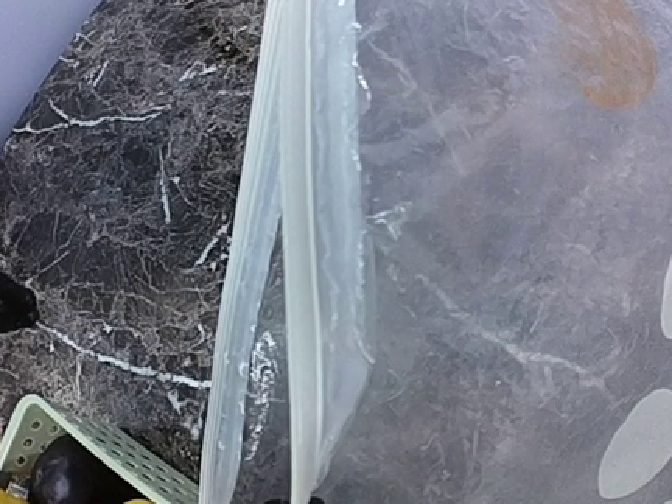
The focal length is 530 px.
Operator: Depth of the point at (143,330) from the viewer?
Robot: 0.393 metres
Operator: Range to the point at (220,21)?
Robot: 0.516 metres
Operator: How much farther than the point at (651,224) is the point at (162,80) from the camera?
Robot: 0.274 metres
Operator: Is it the case that the point at (156,420) lies farther from the camera than the point at (176,198)?
Robot: No
Operator: How far from the point at (176,198) is the point at (651,224)?
Robot: 0.355 metres
Operator: What distance is the point at (170,125) from the camera at?
Robot: 0.475 metres
